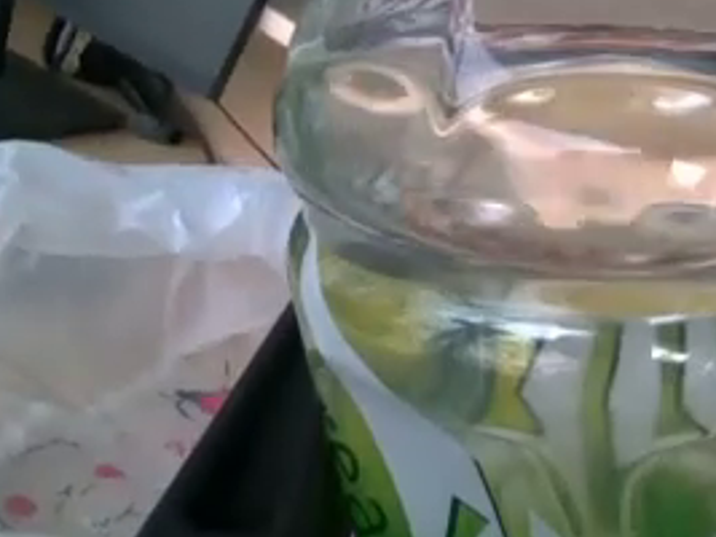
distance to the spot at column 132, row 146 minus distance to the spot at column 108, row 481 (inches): 17.6
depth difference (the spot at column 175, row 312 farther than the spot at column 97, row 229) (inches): 4.5
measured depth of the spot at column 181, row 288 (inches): 21.5
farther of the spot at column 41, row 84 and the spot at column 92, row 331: spot at column 41, row 84
